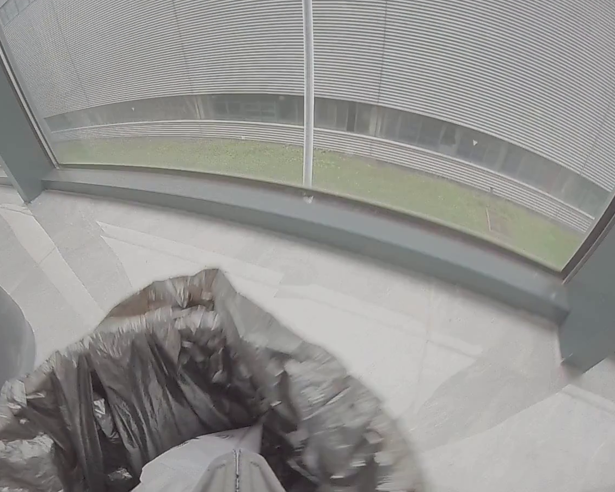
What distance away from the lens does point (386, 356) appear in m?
0.391

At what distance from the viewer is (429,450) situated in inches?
11.60

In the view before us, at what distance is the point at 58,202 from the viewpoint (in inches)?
24.17

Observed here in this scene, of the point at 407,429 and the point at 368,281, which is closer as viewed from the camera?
the point at 407,429

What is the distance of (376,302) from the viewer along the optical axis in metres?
0.458

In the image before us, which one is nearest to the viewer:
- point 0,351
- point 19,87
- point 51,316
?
point 0,351

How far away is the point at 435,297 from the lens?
0.477 metres

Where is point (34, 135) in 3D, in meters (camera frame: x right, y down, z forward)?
(-0.775, -0.388, 0.582)

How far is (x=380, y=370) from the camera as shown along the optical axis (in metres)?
0.372

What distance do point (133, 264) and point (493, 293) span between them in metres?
0.643

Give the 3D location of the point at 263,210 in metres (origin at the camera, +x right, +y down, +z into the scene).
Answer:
(-0.080, -0.067, 0.525)

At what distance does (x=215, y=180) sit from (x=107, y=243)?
27.0cm

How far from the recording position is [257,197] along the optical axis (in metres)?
0.554

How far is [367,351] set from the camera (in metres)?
0.392

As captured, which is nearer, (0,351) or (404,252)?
(0,351)

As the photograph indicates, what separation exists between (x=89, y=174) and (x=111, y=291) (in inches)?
18.33

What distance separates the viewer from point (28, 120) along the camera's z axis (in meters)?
0.555

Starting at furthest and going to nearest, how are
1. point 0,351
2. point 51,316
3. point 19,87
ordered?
1. point 19,87
2. point 51,316
3. point 0,351

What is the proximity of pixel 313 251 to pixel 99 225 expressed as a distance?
48.0 centimetres

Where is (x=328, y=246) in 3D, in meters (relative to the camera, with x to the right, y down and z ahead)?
(0.040, 0.001, 0.538)

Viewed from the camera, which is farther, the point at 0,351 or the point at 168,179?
the point at 168,179

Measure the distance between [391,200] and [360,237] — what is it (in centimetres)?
9.2
